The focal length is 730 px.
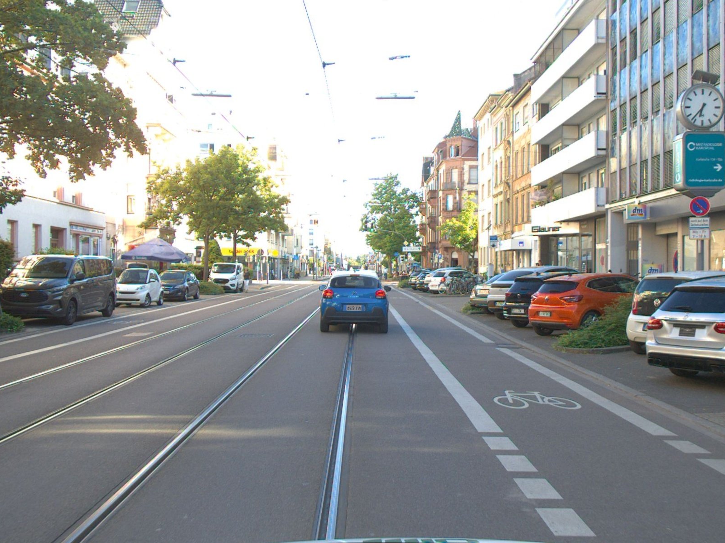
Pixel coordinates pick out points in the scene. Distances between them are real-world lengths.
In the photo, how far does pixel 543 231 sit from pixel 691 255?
652 inches

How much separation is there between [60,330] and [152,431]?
1411 centimetres

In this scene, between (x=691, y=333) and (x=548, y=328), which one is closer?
(x=691, y=333)

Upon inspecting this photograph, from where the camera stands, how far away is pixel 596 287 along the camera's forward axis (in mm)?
16732

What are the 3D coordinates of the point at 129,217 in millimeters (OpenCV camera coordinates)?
(-17005, -3764, 54020)

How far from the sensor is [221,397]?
8834 mm

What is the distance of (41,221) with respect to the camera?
132ft

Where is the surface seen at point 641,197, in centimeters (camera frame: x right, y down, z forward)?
(1241, -315, 3220)

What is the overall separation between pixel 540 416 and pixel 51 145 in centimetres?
1759

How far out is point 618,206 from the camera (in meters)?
35.2

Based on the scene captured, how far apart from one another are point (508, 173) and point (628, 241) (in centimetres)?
2675

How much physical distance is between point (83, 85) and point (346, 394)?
40.1ft

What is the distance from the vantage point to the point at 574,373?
11.3m

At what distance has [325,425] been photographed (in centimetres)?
723

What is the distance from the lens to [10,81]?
51.5ft

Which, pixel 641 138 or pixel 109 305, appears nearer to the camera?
pixel 109 305

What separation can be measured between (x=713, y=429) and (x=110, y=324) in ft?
59.9

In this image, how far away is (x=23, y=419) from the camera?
7648 mm

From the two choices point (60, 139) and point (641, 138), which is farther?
point (641, 138)

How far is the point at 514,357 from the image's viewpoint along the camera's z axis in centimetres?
1336

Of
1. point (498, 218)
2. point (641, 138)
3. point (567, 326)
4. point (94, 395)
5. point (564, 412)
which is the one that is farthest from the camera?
point (498, 218)

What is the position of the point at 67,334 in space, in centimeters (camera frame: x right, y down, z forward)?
(-732, 149, 1837)

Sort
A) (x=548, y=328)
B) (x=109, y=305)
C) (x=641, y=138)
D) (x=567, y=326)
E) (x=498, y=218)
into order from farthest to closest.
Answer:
(x=498, y=218), (x=641, y=138), (x=109, y=305), (x=548, y=328), (x=567, y=326)
